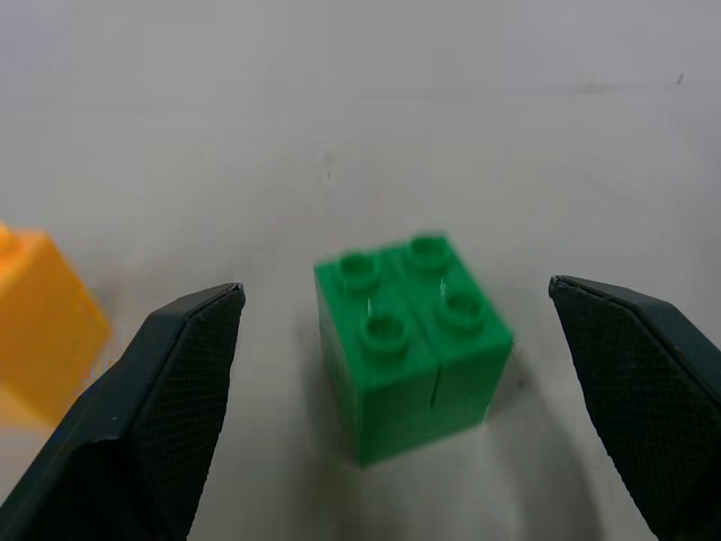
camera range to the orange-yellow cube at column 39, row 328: 0.11 m
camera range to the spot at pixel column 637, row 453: 0.07 m
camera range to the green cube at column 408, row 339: 0.09 m
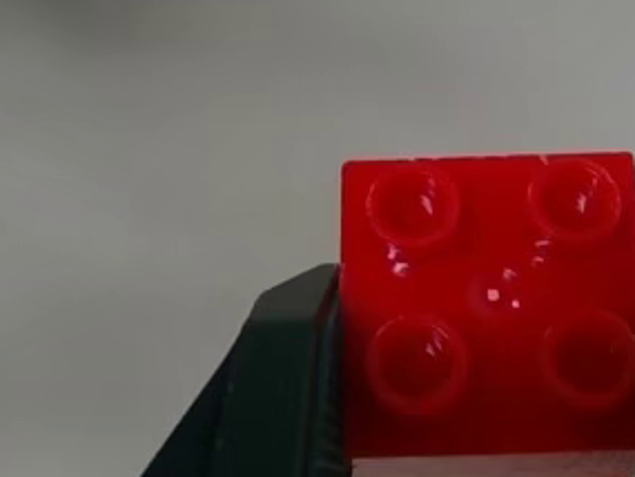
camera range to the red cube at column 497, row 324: 0.08 m
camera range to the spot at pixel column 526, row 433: 0.08 m
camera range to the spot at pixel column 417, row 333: 0.08 m
